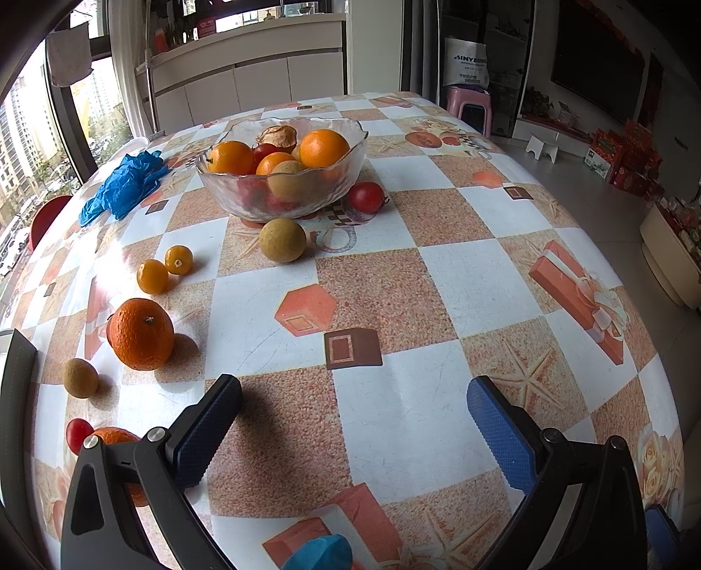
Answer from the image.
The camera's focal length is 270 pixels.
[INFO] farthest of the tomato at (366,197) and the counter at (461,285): tomato
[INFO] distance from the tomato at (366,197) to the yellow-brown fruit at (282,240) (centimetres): 6.6
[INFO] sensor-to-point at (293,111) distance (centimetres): 36.1
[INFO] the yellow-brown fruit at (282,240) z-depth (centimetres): 14.2
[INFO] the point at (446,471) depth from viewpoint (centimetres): 9.0
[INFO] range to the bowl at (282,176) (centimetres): 13.4
